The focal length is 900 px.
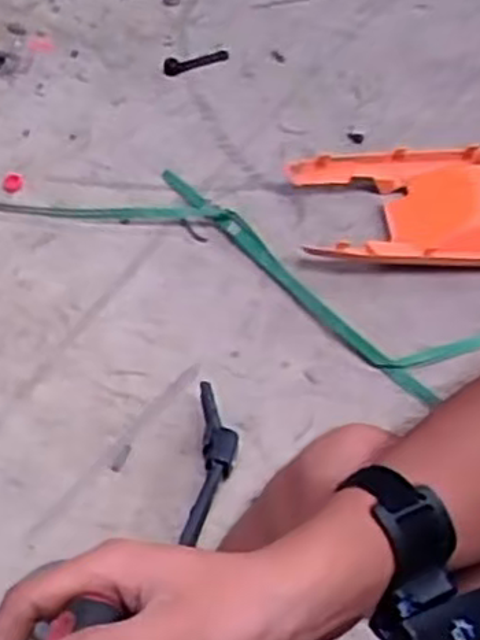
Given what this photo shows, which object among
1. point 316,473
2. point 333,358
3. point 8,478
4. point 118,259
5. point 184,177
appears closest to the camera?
point 316,473

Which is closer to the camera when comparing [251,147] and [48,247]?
[48,247]

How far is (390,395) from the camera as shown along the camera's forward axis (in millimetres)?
1137

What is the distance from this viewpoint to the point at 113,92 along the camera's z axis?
5.611 ft

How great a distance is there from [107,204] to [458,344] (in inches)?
23.20

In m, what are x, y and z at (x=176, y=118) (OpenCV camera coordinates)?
(-0.114, -0.356, 1.631)

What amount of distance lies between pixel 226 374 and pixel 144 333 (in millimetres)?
137

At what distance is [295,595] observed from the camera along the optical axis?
0.365 metres

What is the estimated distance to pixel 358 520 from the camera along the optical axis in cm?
40.4

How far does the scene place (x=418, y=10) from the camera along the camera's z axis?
1887 mm

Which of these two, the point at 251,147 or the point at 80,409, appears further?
the point at 251,147

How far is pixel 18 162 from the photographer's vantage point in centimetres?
153.6

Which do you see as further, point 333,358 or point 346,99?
point 346,99

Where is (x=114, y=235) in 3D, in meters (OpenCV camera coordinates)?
(-0.190, -0.127, 1.367)

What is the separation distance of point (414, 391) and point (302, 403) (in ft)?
0.475

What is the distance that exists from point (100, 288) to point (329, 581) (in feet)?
3.099

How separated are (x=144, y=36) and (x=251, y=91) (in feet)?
1.021

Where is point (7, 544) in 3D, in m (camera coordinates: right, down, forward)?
(-0.256, 0.248, 0.963)

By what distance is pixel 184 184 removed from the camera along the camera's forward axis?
4.827 ft

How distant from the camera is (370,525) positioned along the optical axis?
1.318 feet

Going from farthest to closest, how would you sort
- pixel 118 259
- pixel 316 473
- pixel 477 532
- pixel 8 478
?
pixel 118 259 → pixel 8 478 → pixel 316 473 → pixel 477 532

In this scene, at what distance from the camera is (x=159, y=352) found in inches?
46.54

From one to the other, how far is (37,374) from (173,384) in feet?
0.591
